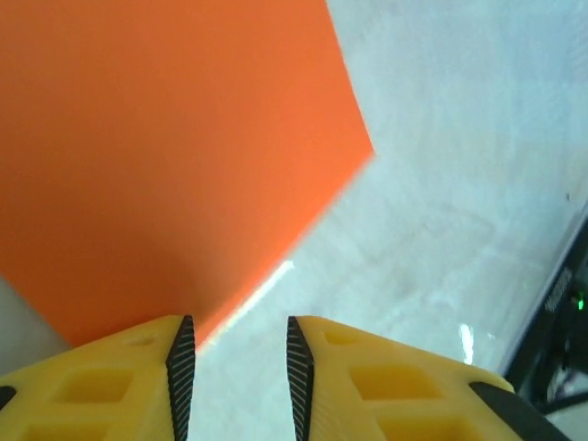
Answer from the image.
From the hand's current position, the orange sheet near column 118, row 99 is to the left.
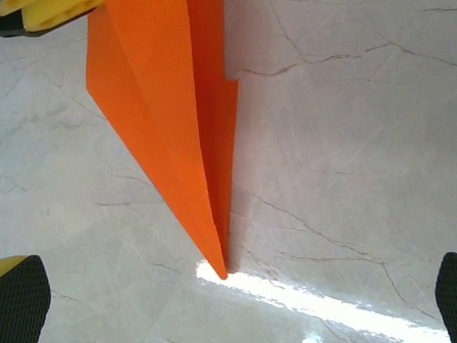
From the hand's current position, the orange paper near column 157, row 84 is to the left.
